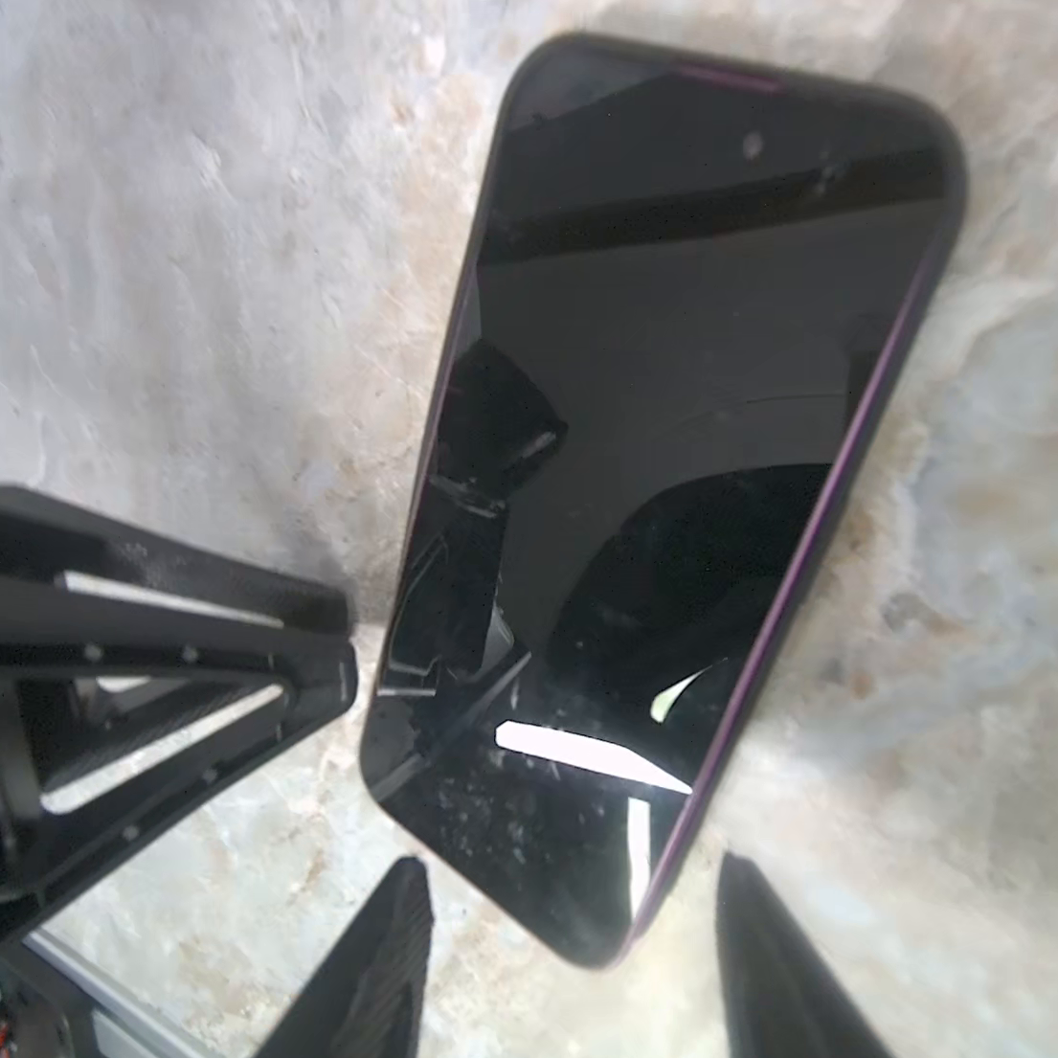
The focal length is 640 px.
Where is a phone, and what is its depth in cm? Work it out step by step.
Pixel: (719, 217)
Opposite edges: (545, 942), (754, 65)
Apparent size = sqrt((754 - 545)^2 + (942 - 65)^2) = 902 px
Actual size: about 15.1 cm
Depth = focal length * actual size / apparent size = 640 * 15.1 / 902 = 10.7 cm
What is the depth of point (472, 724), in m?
0.135
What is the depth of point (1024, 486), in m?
0.093
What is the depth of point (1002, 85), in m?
0.086
